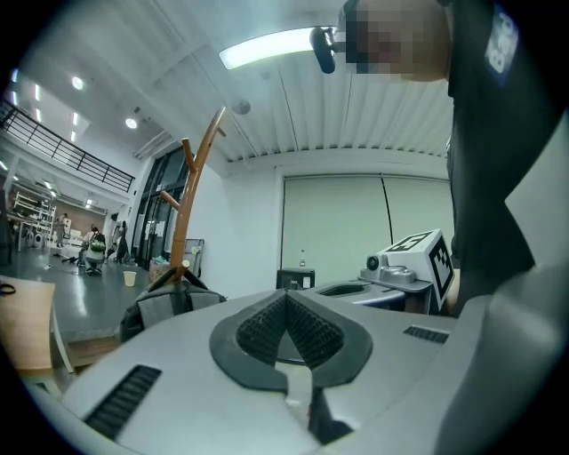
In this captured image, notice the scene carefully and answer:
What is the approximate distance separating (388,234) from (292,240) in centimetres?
156.7

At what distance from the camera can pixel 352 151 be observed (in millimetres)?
1983

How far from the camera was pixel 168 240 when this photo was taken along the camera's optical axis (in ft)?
9.41

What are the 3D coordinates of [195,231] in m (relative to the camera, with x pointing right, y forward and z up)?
(-1.729, 2.309, -0.103)

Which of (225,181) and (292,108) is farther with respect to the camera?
(225,181)

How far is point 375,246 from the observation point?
1838 mm

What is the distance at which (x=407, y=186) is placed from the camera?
192.4 centimetres

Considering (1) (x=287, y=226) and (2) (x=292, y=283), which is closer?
(2) (x=292, y=283)

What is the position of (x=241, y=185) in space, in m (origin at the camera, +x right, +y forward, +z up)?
(-0.804, 2.362, 0.759)

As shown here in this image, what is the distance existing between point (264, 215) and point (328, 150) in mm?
1561

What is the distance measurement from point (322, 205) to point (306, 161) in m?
0.81

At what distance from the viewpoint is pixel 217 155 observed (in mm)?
2128

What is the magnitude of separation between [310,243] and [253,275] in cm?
99.8

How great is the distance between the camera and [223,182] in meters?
2.46

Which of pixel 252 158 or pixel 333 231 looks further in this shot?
pixel 252 158

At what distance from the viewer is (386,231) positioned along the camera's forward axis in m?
1.86

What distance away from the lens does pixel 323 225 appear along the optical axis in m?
2.07

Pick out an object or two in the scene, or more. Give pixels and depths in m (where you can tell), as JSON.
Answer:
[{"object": "rack", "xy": [188, 200], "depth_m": 0.302}, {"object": "backpack", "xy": [164, 307]}]
